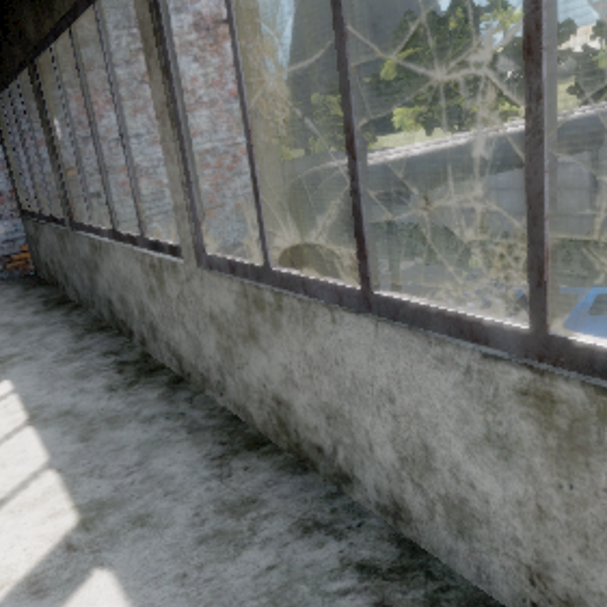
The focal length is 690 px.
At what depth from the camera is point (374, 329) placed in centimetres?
234

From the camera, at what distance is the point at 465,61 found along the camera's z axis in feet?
103

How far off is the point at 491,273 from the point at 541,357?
919 inches

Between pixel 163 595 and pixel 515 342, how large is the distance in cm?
142

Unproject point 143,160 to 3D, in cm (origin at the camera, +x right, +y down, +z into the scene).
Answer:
(-236, -201, 1004)

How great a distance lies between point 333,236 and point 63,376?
5.17m

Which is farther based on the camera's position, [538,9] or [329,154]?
[329,154]

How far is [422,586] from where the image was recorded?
220 cm

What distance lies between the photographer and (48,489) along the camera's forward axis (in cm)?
311

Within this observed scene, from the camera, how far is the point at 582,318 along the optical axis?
9.12m

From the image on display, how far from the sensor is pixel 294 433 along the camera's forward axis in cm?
309

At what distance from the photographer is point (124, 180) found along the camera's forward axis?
9939 mm

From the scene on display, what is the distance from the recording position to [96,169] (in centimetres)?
971

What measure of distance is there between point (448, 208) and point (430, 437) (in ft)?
102

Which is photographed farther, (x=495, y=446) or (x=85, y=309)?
(x=85, y=309)

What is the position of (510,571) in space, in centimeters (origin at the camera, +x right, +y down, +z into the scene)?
(59, 78, 202)

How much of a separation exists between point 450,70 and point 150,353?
29913mm

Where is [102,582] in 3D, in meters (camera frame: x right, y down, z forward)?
(-0.74, 1.03, 2.36)

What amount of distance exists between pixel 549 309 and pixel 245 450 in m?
1.89

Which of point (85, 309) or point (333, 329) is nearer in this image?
point (333, 329)

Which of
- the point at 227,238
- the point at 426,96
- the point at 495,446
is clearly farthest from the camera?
the point at 426,96

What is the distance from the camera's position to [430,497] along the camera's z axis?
229cm

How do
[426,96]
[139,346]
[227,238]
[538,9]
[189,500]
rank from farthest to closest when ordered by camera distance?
1. [426,96]
2. [227,238]
3. [139,346]
4. [189,500]
5. [538,9]
